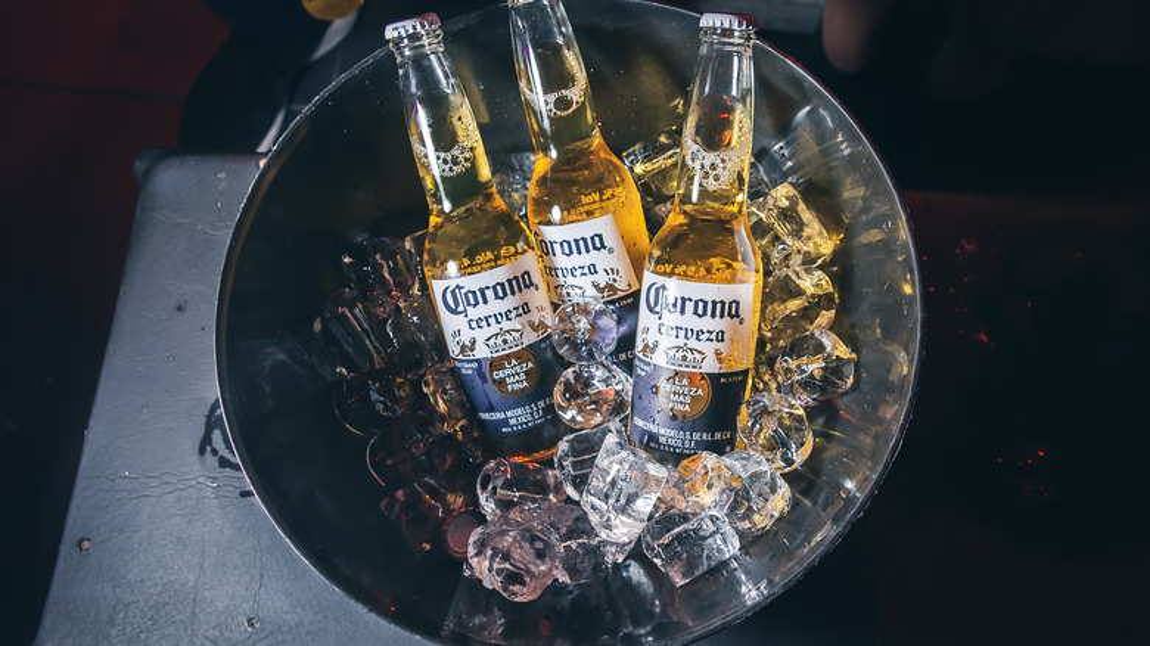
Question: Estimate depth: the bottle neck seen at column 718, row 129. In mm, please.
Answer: Close to 436 millimeters.

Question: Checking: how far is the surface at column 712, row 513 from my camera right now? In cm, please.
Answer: About 44.6 centimeters from the camera.

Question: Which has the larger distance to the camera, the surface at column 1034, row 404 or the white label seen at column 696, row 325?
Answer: The surface at column 1034, row 404, I'd say.

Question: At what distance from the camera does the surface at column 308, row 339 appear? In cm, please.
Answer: About 48.4 centimeters from the camera.

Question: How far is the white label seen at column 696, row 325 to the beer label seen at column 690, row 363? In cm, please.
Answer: I get 2.0 centimeters.

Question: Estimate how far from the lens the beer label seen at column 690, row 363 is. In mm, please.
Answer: 433 millimeters from the camera.

